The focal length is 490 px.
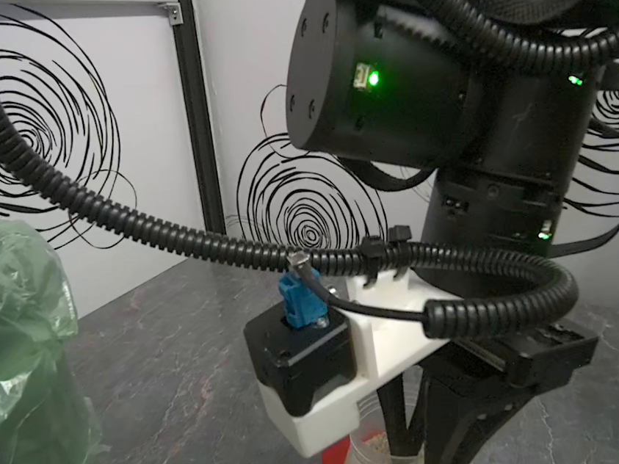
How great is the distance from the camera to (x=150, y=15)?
2.723 ft

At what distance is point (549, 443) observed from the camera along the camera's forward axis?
41.7 centimetres

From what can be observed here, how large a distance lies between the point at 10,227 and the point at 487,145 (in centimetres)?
23.1

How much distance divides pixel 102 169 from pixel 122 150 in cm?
4.8

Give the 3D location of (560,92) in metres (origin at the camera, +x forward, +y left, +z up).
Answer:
(0.189, -0.097, 0.050)

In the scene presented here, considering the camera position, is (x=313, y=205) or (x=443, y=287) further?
(x=313, y=205)

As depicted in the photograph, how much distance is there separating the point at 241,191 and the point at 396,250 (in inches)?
30.96

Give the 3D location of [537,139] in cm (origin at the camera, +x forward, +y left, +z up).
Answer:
(19.3, -9.0, 3.4)

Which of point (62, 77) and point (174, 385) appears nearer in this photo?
point (174, 385)

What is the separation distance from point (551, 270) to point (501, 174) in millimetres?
42

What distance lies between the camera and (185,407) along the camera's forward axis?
51.3cm

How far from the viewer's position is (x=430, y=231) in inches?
8.92

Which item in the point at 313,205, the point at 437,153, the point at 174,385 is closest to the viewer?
the point at 437,153

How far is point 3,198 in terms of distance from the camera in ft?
2.20

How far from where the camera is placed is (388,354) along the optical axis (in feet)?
0.59

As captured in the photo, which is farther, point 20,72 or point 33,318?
point 20,72

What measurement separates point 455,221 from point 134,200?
0.72 metres

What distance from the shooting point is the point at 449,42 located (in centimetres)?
17.6

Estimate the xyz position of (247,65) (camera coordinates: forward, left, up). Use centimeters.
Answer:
(85.6, 10.5, 26.4)

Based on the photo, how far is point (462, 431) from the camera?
0.22m

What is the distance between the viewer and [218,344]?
619 millimetres

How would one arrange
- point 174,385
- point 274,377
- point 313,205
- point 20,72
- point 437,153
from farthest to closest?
point 313,205 > point 20,72 > point 174,385 > point 437,153 > point 274,377
